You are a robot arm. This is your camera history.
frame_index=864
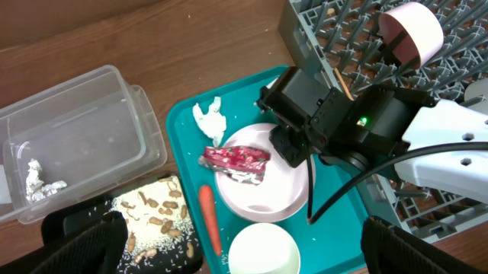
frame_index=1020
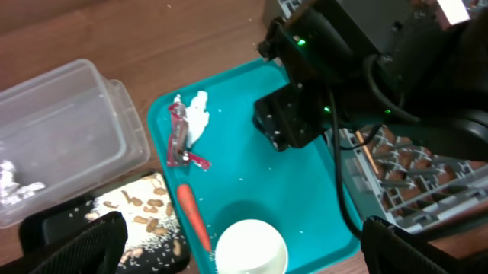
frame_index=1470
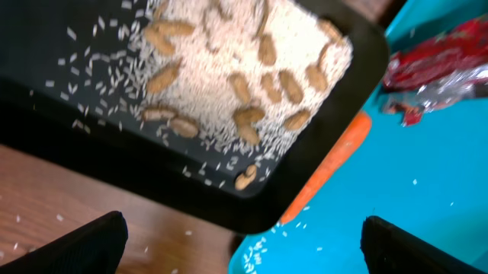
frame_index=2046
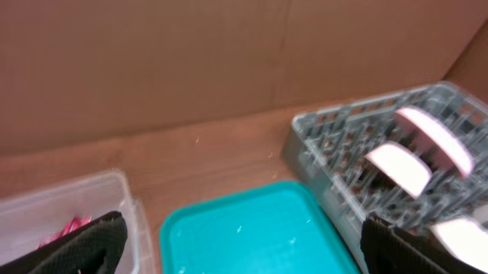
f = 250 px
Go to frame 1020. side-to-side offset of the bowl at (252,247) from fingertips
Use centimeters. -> Right 1.2 cm.
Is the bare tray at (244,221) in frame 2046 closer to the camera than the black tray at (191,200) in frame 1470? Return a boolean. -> False
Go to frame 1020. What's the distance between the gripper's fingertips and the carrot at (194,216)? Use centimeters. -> 37.7 cm.
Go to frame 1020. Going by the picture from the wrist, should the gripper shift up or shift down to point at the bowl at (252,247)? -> Down.
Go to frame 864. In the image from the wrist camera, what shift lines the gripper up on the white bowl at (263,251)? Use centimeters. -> Right 3.1 cm, down 28.9 cm.
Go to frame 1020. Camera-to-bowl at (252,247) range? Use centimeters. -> 41.9 cm.
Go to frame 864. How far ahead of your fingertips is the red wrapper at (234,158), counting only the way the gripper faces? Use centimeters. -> 32.0 cm.
